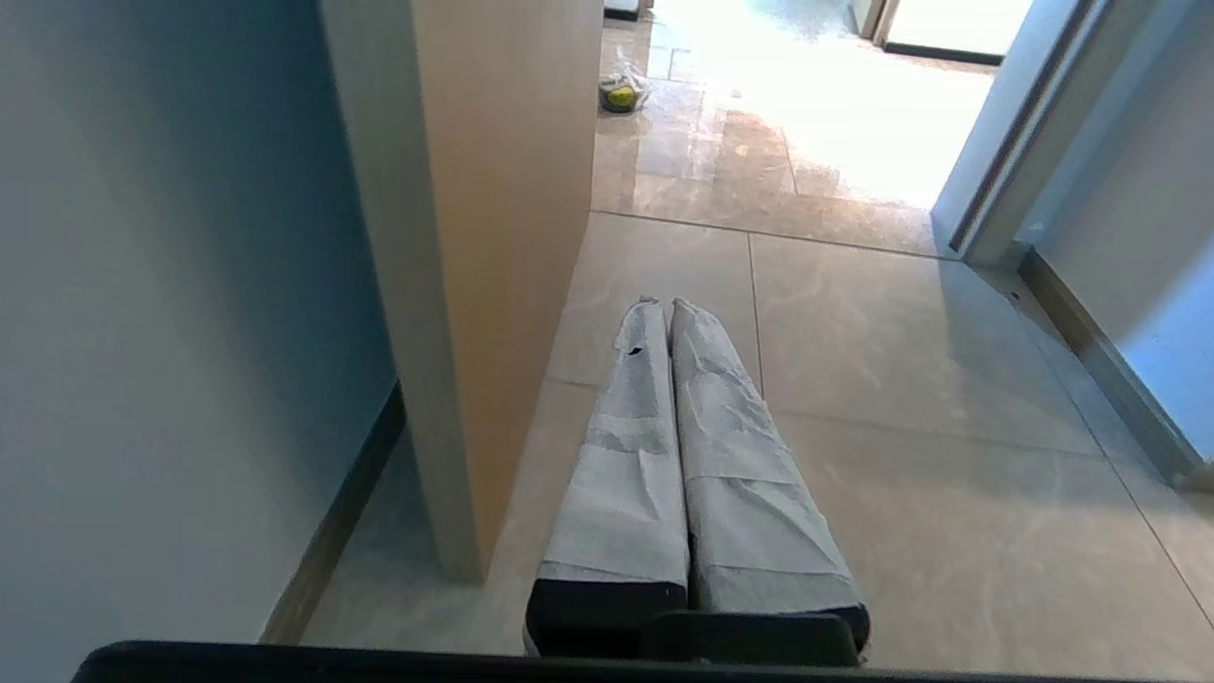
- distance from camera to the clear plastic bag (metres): 2.022
